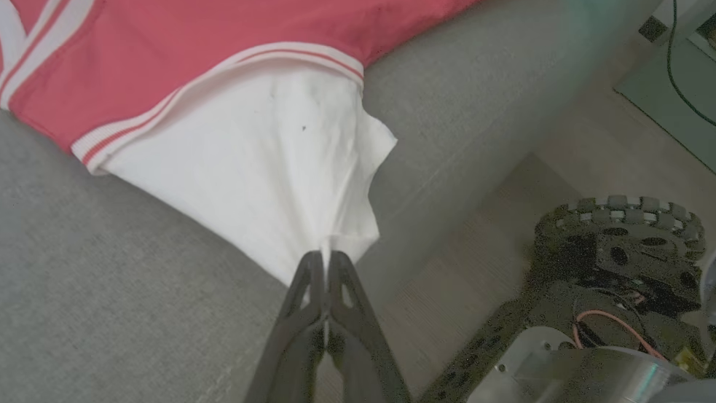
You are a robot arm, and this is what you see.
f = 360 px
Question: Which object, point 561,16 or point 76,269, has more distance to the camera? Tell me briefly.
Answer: Point 561,16 is more distant.

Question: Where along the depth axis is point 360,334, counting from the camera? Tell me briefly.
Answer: Close to 74 millimetres.

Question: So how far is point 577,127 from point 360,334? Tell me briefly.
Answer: It comes to 855 millimetres.

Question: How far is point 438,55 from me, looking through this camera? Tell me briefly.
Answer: The camera is 260 millimetres from point 438,55.

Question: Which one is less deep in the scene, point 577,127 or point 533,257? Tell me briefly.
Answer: It's point 533,257.

